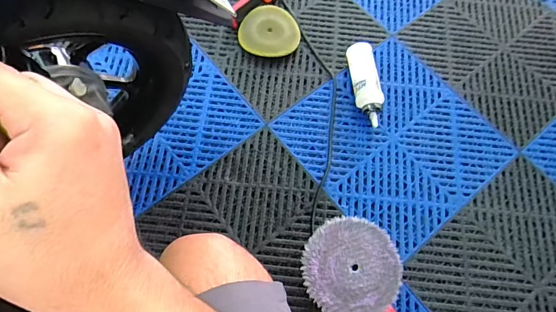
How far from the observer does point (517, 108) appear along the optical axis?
0.812 metres

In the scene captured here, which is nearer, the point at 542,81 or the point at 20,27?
the point at 20,27

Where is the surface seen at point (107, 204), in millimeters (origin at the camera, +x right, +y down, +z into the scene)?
(-78, 22, 181)

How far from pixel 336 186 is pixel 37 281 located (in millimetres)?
666

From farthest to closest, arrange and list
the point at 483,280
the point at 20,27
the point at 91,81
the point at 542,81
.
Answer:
the point at 542,81
the point at 483,280
the point at 91,81
the point at 20,27

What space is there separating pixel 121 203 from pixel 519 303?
782 mm

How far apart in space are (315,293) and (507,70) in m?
0.658

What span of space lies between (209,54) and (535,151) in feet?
2.413

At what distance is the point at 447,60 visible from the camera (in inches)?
34.13

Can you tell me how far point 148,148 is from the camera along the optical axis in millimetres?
820

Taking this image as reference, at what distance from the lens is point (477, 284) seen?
0.731m

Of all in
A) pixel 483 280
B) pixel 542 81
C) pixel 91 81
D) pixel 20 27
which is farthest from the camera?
pixel 542 81

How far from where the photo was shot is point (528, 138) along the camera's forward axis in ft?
2.599

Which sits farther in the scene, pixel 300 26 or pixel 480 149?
pixel 300 26

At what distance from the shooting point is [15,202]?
155mm

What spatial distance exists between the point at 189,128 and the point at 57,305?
0.683 metres

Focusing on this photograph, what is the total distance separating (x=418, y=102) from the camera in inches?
33.30

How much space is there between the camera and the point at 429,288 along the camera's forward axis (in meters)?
0.735

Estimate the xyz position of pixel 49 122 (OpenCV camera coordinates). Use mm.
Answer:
(-95, -14, 163)

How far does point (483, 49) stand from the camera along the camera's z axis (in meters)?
0.868

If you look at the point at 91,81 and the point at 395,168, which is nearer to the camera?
the point at 91,81

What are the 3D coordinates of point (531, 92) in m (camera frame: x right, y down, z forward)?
(0.552, -0.138, 0.819)

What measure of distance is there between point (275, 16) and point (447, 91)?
42.4 centimetres
